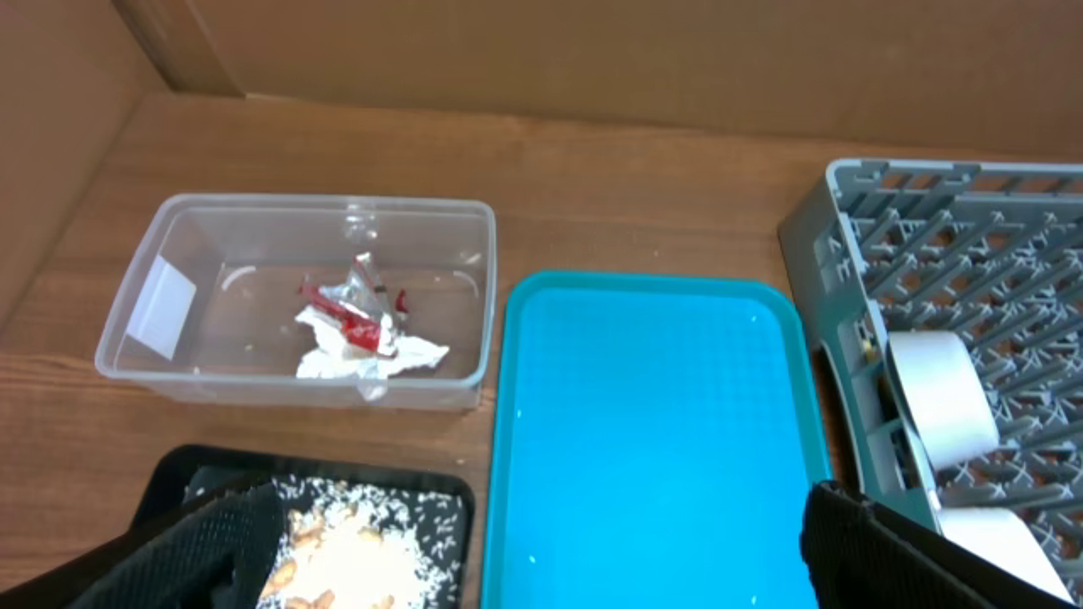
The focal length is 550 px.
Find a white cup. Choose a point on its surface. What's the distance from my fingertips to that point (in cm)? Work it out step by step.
Where the fingertips would meet: pixel (537, 501), depth ≈ 9.5 cm
White cup: pixel (926, 354), depth ≈ 43.5 cm
Ahead = object depth - fingertip depth = 43.5 - 9.5 = 34.0 cm
Right of the fingertips ≈ 30.7 cm
Down from the fingertips ≈ 0.5 cm
Total distance = √(ahead² + right² + down²) = √(34.0² + 30.7² + 0.5²) = 45.8 cm
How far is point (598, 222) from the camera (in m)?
0.634
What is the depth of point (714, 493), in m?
0.490
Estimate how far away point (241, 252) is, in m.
0.584
